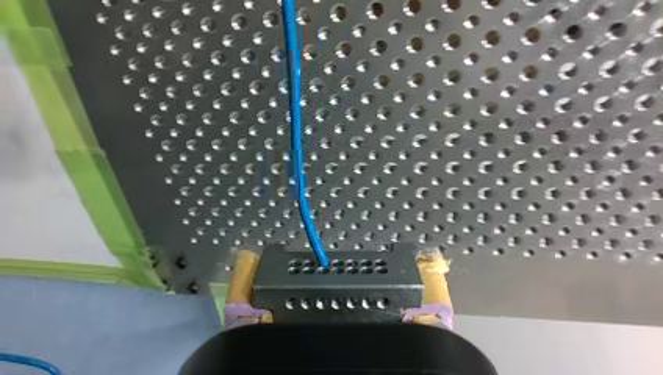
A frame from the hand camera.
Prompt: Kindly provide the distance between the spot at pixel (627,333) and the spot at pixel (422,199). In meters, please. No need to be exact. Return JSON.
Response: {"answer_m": 0.19}

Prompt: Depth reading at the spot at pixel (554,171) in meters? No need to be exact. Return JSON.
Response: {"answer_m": 0.29}

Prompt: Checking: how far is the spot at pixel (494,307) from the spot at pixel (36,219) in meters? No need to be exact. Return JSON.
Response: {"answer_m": 0.40}

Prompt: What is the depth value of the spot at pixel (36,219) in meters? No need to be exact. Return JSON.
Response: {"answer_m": 0.42}

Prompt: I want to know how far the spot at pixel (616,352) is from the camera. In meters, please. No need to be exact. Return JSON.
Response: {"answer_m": 0.36}

